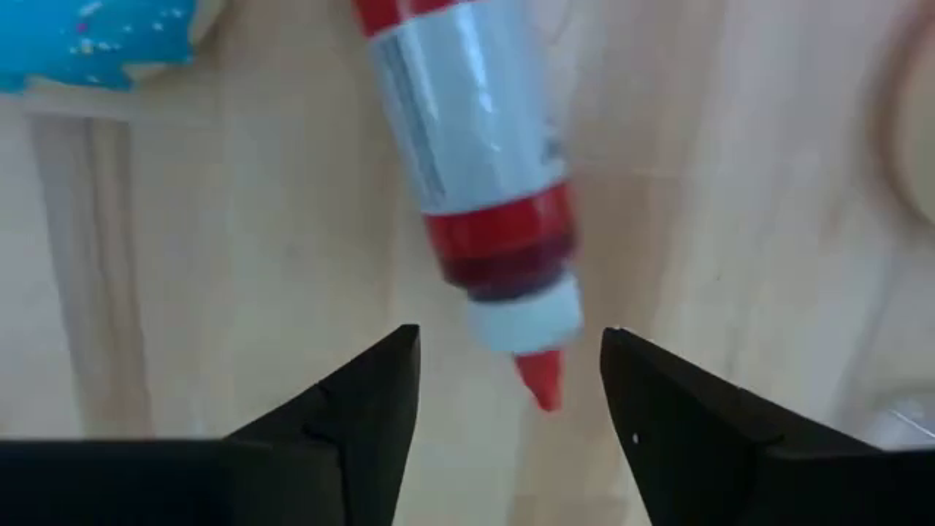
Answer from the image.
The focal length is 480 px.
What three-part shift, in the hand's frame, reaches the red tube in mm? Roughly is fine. Left: 10 millimeters, up: 40 millimeters, back: 1 millimeter.
